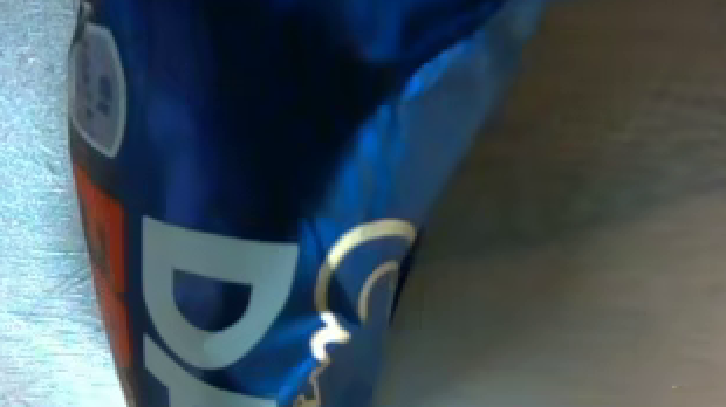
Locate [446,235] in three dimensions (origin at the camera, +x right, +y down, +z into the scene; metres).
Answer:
(0.008, 0.003, 0.079)

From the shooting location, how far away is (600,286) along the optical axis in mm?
83

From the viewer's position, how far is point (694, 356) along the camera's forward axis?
0.289 ft

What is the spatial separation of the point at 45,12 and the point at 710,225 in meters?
0.067

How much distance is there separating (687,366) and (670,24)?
0.039m

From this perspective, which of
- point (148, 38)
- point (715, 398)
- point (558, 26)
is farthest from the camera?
point (715, 398)

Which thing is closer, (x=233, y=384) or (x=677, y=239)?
(x=233, y=384)

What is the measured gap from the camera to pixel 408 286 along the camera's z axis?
0.082 m

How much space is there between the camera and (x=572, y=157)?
0.249 ft

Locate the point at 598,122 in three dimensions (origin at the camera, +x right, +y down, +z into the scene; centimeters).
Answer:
(2.1, -0.7, 7.4)

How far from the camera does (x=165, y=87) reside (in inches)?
1.92

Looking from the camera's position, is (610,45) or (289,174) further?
(610,45)

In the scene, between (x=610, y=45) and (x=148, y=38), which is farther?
(x=610, y=45)

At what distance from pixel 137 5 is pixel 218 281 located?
0.019m

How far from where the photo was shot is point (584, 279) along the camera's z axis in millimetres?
82

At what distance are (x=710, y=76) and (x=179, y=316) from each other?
0.170 ft

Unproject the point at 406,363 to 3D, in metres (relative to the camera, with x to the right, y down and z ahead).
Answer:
(0.005, 0.018, 0.087)

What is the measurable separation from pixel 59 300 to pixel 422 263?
1.57 inches

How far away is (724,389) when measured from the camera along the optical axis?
0.091 meters

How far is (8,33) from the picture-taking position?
0.220 ft

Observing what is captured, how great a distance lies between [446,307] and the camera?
0.273 ft

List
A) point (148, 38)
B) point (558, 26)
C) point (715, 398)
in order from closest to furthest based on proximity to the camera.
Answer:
point (148, 38)
point (558, 26)
point (715, 398)

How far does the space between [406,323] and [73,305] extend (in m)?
0.037
